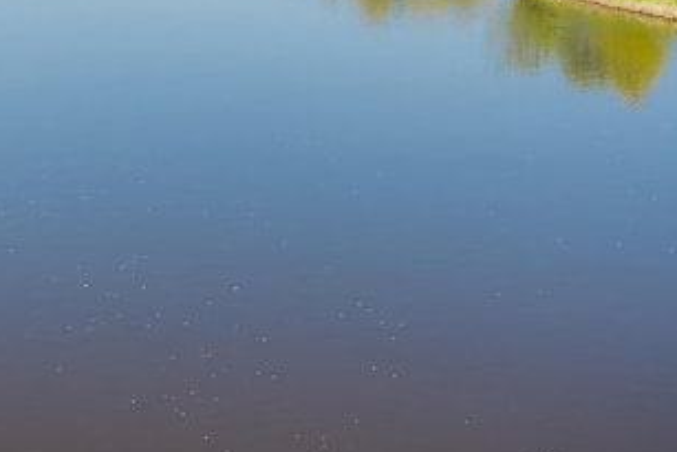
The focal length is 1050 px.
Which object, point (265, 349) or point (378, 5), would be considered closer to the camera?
point (265, 349)

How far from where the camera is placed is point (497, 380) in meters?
12.7

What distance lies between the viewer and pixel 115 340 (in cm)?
1305

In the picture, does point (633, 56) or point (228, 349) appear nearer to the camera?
point (228, 349)

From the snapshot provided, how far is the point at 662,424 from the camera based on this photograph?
39.2 ft

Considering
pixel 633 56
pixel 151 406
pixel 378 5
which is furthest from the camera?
pixel 378 5

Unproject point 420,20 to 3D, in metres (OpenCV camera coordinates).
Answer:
(2.81, -7.11, 36.55)

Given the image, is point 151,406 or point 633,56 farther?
point 633,56

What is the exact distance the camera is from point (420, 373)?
41.7 feet

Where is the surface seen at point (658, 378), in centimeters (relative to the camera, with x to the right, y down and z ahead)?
(378, 180, 1293)

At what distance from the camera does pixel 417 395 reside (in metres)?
12.2

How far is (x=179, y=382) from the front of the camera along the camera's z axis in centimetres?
1218

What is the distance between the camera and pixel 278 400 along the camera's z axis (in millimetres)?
11938

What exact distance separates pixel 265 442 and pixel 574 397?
3.67m

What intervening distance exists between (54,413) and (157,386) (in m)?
1.25

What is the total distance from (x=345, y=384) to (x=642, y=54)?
23.3 m

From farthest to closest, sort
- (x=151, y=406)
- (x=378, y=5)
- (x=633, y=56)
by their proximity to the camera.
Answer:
(x=378, y=5)
(x=633, y=56)
(x=151, y=406)

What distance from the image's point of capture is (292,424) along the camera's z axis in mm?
11465

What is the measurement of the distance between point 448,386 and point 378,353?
3.49 feet

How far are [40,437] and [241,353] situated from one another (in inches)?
112

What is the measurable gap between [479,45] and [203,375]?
22205 millimetres

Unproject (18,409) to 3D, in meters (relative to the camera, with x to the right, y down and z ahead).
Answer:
(-3.53, 2.02, 11.45)

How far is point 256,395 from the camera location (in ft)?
39.4
